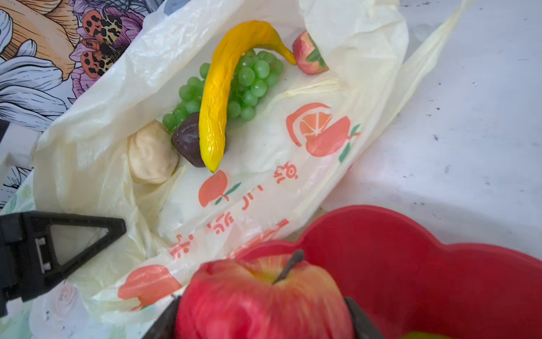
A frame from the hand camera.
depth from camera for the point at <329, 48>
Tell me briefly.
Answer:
Maybe 19.7 cm.
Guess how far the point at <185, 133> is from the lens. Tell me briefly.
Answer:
It's 26.1 cm away.
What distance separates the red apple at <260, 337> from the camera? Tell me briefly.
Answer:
Around 6.0 cm.
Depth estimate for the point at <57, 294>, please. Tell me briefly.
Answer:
Maybe 28.4 cm.
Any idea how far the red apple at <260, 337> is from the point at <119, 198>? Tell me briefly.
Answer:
Somewhere around 24.8 cm.
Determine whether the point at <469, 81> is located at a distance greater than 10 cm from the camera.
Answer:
Yes.
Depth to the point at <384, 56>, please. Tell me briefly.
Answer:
Estimated at 17.9 cm.
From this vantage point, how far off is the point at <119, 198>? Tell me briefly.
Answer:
24.8 cm or so.
